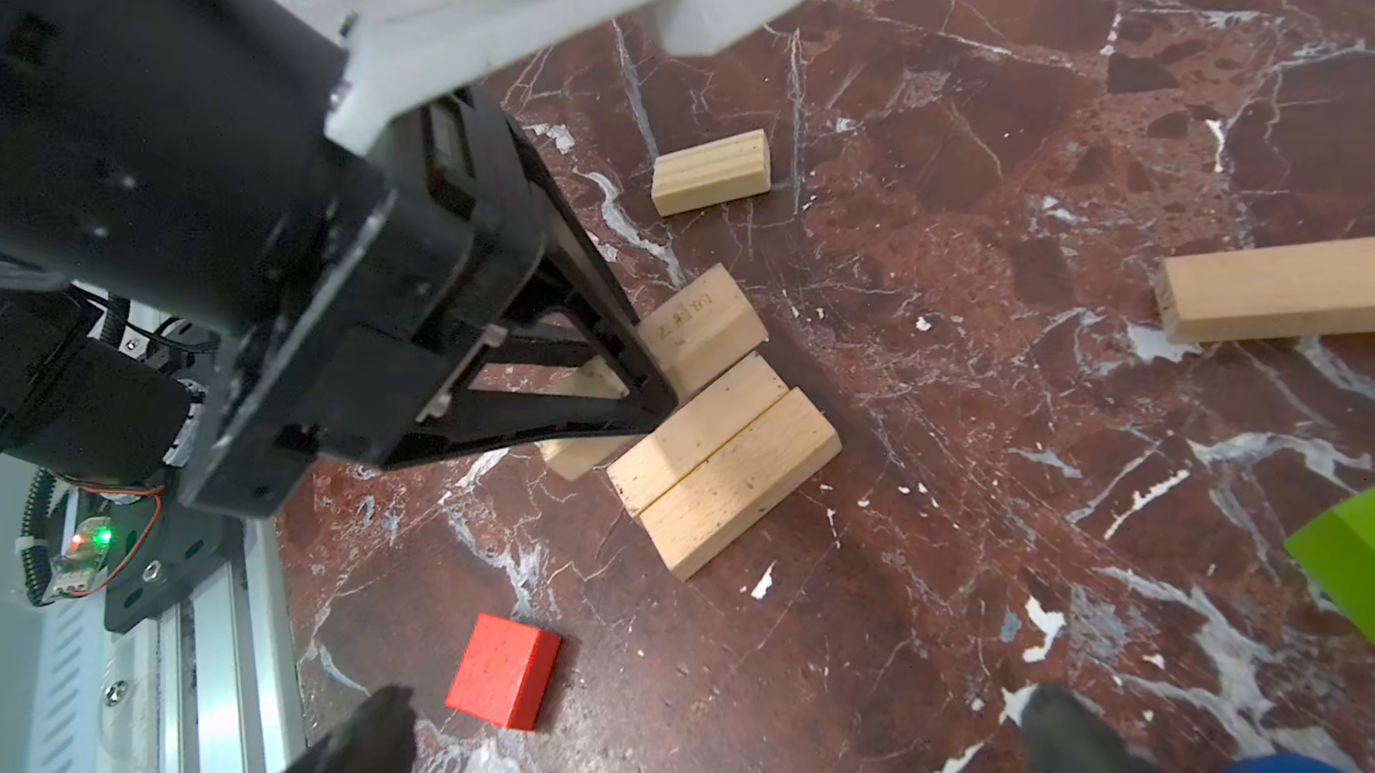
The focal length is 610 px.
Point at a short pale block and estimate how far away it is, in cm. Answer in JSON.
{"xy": [712, 173], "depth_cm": 31.1}
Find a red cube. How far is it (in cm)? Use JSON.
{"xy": [504, 671], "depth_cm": 21.6}
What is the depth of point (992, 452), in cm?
21.3
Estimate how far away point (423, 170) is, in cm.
9.5
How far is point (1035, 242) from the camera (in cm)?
24.7
